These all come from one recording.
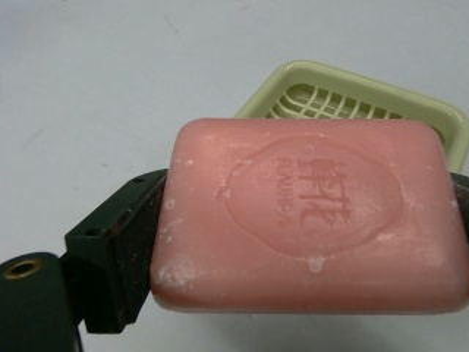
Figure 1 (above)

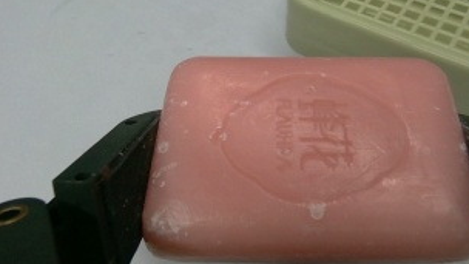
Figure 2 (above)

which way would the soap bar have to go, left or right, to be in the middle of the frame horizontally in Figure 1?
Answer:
left
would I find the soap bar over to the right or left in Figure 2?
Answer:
right
